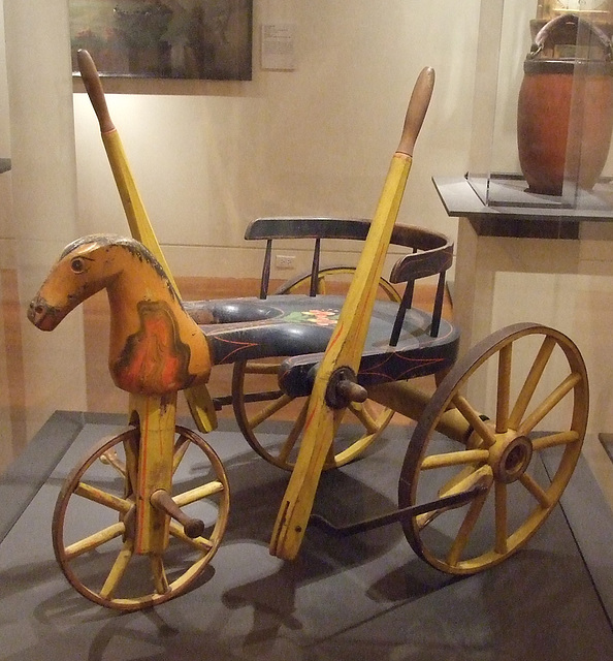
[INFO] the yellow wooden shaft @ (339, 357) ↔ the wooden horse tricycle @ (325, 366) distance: 0.02 meters
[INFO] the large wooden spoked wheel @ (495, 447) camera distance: 1.94 meters
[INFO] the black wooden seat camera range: 2.04 meters
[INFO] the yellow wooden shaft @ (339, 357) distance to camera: 1.82 meters
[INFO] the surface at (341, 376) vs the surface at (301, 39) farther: The surface at (301, 39)
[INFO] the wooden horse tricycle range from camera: 1.81 meters
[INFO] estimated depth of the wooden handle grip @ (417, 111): 1.82 meters
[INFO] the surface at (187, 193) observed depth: 2.43 meters
